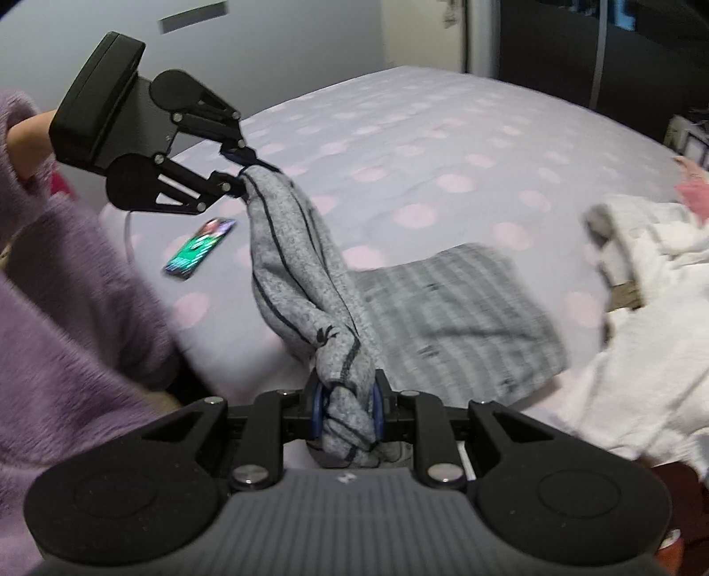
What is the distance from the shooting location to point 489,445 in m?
0.07

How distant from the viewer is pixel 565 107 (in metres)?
1.09

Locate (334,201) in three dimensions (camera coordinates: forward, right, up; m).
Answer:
(0.635, -0.034, 0.192)

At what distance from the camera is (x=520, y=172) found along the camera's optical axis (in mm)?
679

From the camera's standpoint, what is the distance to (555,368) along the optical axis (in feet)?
1.06

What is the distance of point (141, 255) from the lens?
1.974 feet

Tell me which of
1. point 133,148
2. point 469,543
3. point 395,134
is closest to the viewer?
point 469,543

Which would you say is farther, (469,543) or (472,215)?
(472,215)

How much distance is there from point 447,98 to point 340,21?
156.8 centimetres

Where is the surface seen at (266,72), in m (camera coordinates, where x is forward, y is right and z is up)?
(1.748, -0.560, 1.483)

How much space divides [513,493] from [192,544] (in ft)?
0.18

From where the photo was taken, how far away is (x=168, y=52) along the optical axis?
3.993ft

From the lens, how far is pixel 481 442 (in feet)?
0.25

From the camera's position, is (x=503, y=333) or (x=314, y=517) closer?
(x=314, y=517)

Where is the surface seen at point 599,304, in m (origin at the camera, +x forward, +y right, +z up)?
(0.420, 0.392, -0.008)

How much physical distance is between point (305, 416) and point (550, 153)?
979mm

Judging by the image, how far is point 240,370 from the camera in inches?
16.09

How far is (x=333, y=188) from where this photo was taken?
67.2 cm

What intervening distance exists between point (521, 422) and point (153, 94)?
0.891 feet

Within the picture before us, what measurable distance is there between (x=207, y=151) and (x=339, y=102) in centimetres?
53.8

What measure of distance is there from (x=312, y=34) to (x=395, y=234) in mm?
2168

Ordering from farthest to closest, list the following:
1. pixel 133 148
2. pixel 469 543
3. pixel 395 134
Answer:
pixel 395 134 > pixel 133 148 > pixel 469 543

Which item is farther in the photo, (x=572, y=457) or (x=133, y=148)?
(x=133, y=148)
